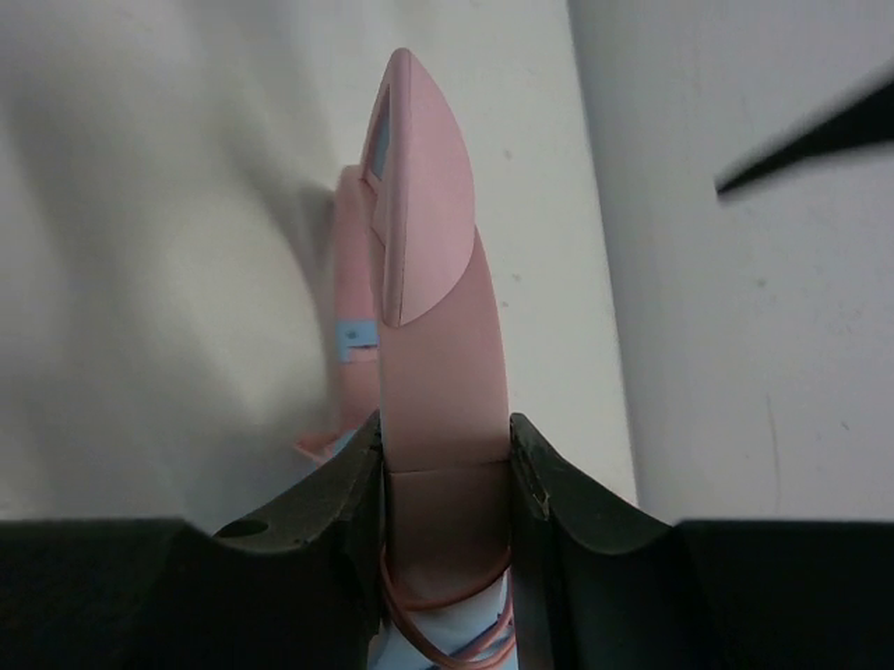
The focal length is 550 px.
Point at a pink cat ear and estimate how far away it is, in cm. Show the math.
Position in the image: (416, 168)
Edges: (402, 49), (434, 305)
Apparent size = sqrt((434 - 402)^2 + (305 - 49)^2) = 258 px
True size: about 5.7 cm
Distance = focal length * true size / apparent size = 550 * 5.7 / 258 = 12.2 cm
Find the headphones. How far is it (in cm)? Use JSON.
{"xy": [416, 328], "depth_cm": 11.8}
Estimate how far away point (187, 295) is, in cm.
20.0
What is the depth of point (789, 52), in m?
0.481
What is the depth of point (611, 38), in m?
0.544
